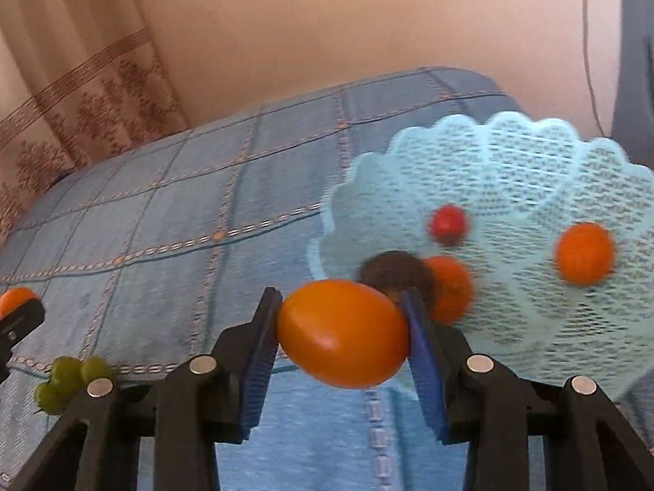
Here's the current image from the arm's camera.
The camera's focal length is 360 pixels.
| the small red fruit at (449, 225) aperture needed | 0.026 m |
| the light blue lattice basket at (522, 178) ↔ the small red fruit at (449, 225) distance | 0.075 m |
| closer to viewer the small red fruit at (449, 225) vs the blue cloth at (155, 248) | The small red fruit |
